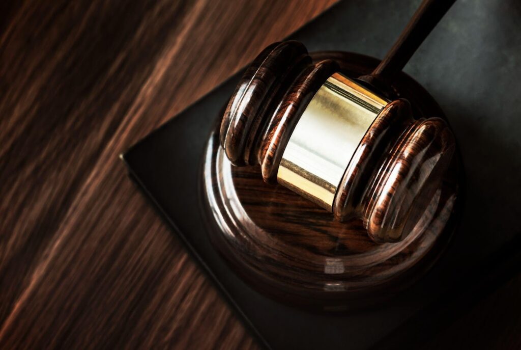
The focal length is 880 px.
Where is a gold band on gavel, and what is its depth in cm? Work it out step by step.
Position in the image: (327, 138)
Endpoints: (298, 193), (356, 83)
Size in the image = √((356 − 298)² + (193 − 83)²) = 124 px
Actual size ≈ 4.4 cm
Distance = focal length × actual size ÷ size in the image = 880 × 4.4 ÷ 124 = 31.2 cm
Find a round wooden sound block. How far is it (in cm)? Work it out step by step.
Position in the image: (313, 235)
Endpoints: (209, 235), (455, 214)
Size in the image = √((455 − 209)² + (235 − 214)²) = 247 px
Actual size ≈ 9.9 cm
Distance = focal length × actual size ÷ size in the image = 880 × 9.9 ÷ 247 = 35.3 cm
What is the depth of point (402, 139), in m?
0.303
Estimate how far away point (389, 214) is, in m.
0.296
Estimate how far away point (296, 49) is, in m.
0.318
